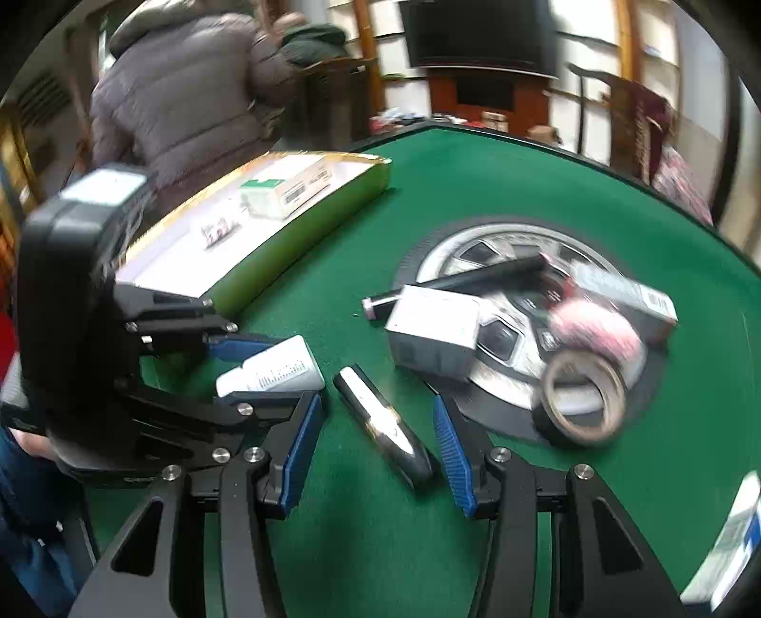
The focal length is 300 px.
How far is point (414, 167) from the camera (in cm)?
37.9
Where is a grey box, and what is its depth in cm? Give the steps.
Location: (432, 327)
Edge pixels: (386, 324), (476, 339)
Span in pixels = √((476 - 386)² + (339 - 324)²) = 91 px
Actual span ≈ 4.5 cm
Distance from the camera = focal length · actual span / span in pixels = 300 · 4.5 / 91 = 14.8 cm
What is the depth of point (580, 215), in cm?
25.5
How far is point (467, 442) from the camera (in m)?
0.083
